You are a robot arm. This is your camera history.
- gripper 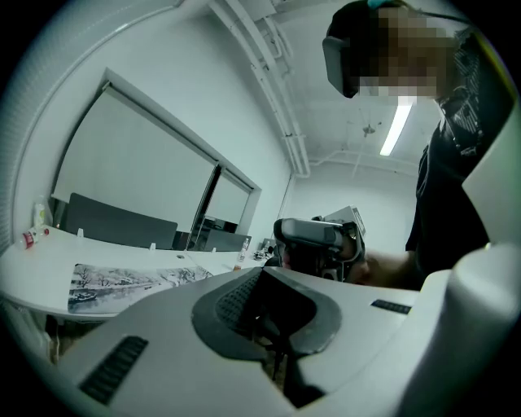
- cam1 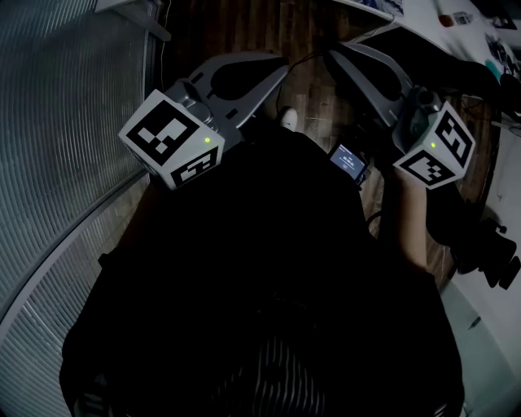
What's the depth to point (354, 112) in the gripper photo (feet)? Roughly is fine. 5
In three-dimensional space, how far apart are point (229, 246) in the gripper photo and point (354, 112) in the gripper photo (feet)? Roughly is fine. 10
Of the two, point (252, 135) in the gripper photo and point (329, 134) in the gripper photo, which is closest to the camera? point (252, 135) in the gripper photo
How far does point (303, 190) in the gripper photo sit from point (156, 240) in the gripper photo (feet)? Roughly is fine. 10
